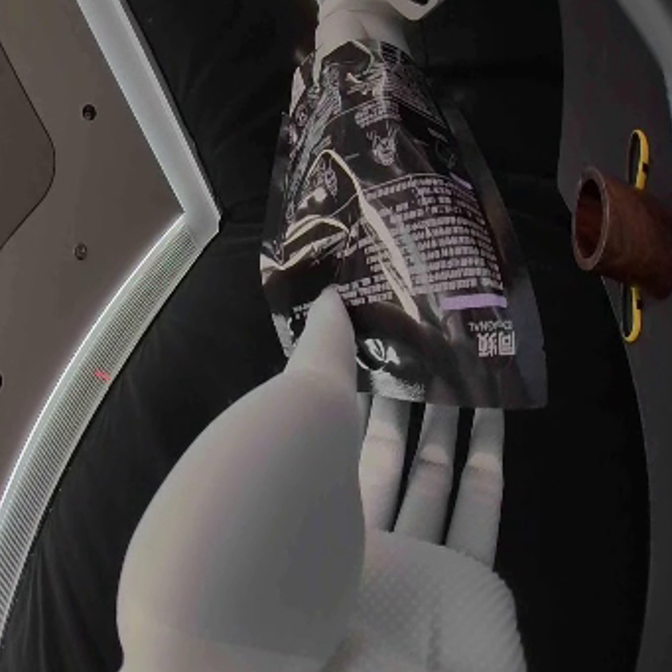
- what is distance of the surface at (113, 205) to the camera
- 93.9cm
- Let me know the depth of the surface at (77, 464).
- 75.5cm
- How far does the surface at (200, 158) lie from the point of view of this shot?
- 134.4cm
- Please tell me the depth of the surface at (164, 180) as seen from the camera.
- 117.2cm
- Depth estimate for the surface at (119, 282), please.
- 102.0cm
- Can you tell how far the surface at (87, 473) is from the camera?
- 72.0cm
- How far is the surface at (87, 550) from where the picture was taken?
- 53.8cm
